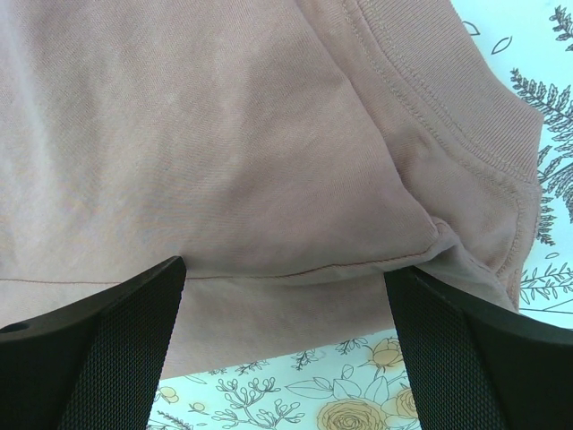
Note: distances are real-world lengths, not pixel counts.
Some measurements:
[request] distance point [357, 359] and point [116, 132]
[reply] Roughly 15.4 cm in a straight line.
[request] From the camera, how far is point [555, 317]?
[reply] Its depth is about 15.8 cm.
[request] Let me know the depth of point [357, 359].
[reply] It's roughly 18.0 cm from the lens.
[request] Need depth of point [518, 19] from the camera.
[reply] Point [518, 19] sits about 11.3 cm away.
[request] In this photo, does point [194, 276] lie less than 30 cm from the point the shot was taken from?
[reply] Yes
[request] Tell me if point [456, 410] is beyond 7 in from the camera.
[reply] No
